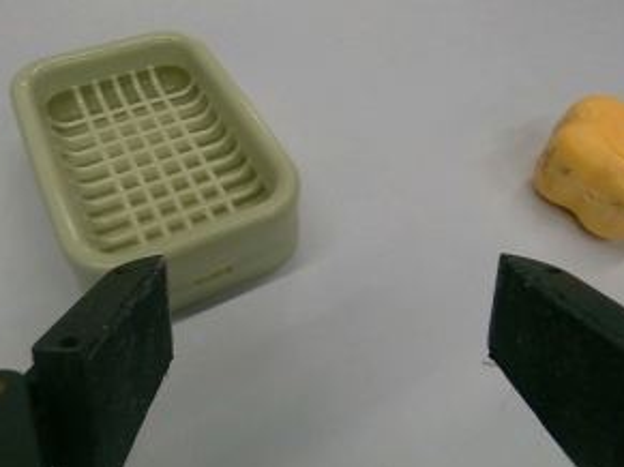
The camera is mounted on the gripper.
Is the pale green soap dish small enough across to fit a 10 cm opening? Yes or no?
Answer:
yes
